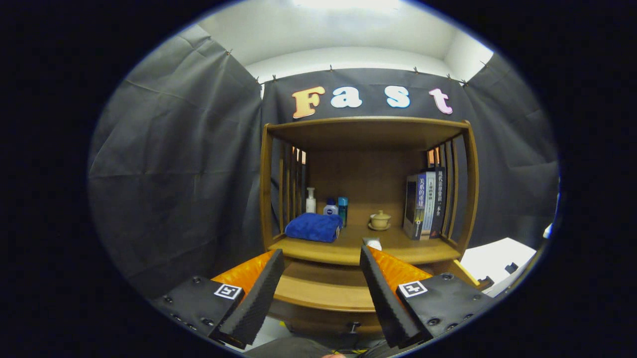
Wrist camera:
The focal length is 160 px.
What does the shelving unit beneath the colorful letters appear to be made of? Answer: Brown wood.
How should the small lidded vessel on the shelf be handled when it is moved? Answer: It should be kept upright and supported by its body, as the lid may be loose and could fall off.
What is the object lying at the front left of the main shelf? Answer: It is a folded blue towel.
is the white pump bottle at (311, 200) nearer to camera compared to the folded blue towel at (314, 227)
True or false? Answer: False.
